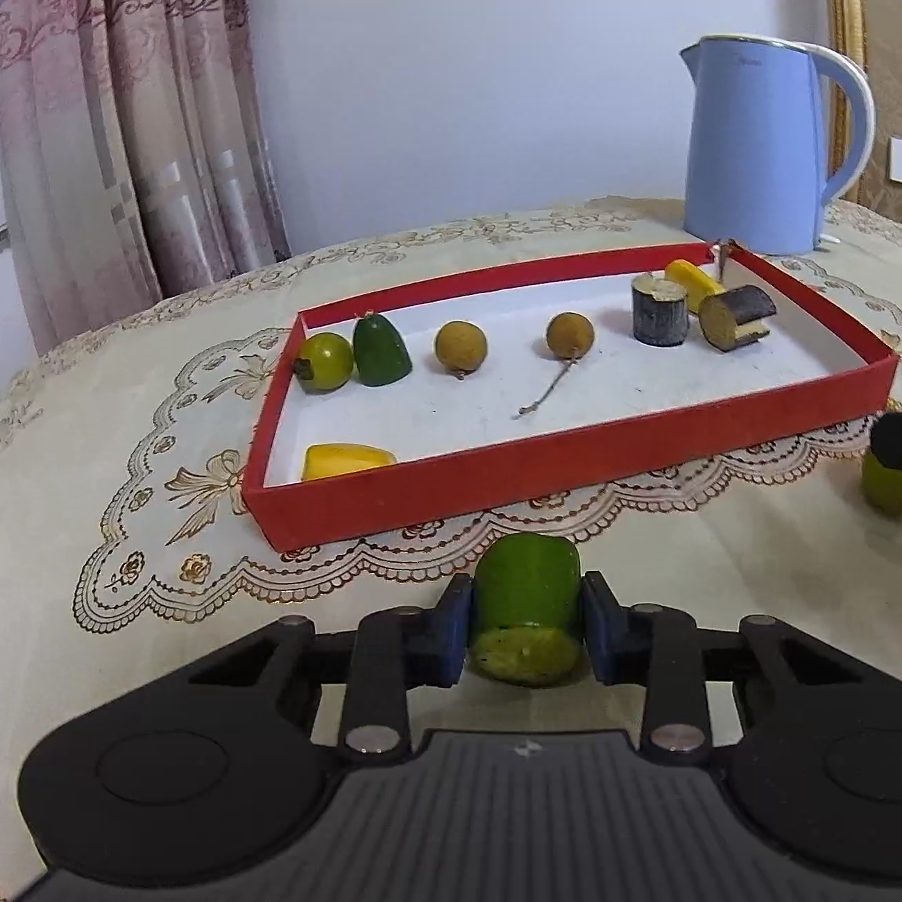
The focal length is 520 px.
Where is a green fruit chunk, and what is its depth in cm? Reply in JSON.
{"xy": [382, 358], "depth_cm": 27.7}
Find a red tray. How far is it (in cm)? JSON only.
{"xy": [459, 480], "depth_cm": 19.2}
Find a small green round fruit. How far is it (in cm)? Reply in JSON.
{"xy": [895, 492], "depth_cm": 17.8}
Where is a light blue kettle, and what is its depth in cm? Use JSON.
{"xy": [760, 189], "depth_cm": 42.7}
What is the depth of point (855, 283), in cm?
39.5
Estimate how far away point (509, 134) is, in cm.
102.6
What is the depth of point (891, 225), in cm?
60.8
